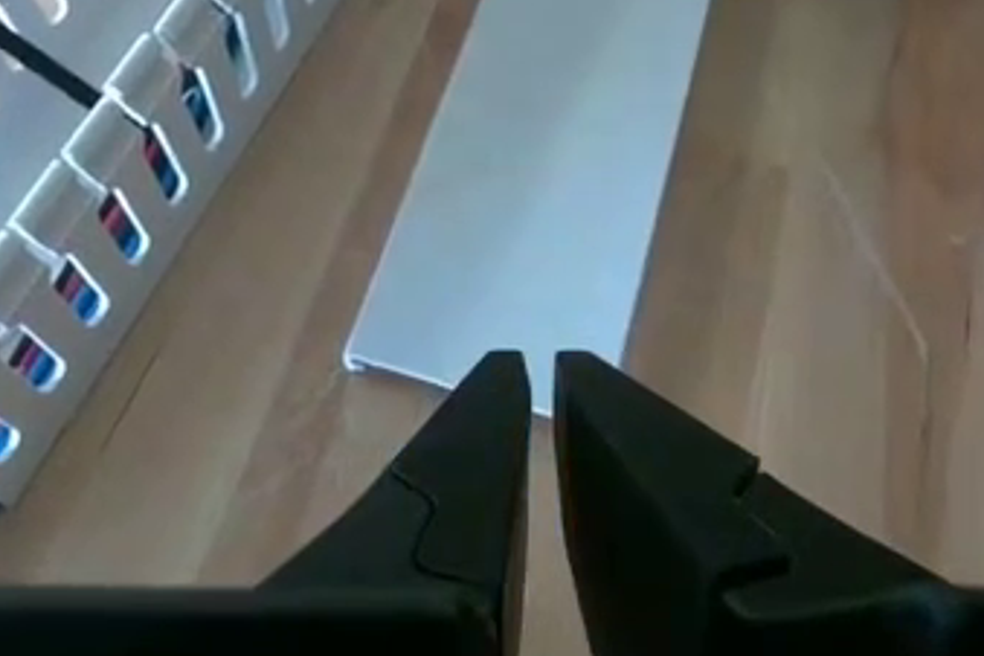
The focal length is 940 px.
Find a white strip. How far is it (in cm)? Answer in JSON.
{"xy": [512, 262], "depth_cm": 19.7}
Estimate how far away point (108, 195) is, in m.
0.171
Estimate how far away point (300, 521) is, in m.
0.174
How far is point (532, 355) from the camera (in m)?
0.188
